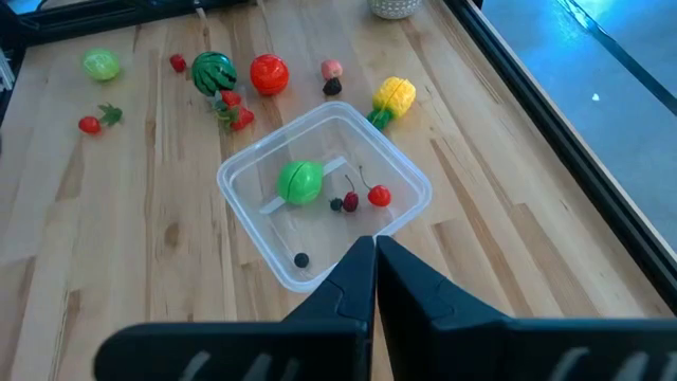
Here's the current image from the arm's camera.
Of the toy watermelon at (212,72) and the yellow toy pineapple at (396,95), the toy watermelon is taller.
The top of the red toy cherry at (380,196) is 22 mm above the table.
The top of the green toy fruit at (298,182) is 45 mm above the table.
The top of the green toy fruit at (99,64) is 39 mm above the table.
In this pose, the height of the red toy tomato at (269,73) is 42 mm.
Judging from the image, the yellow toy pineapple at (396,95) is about 74 mm long.
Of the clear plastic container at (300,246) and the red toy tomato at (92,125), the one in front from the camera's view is the clear plastic container.
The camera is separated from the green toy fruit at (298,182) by 376 mm.
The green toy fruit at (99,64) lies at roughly 511 mm from the camera.
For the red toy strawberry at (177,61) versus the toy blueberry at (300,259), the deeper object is the red toy strawberry.
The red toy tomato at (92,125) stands 18 mm high.
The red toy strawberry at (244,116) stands 22 mm high.
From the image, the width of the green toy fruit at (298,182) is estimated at 50 mm.
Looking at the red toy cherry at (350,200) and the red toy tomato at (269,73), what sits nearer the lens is the red toy cherry.
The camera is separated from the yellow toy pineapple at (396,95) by 445 mm.
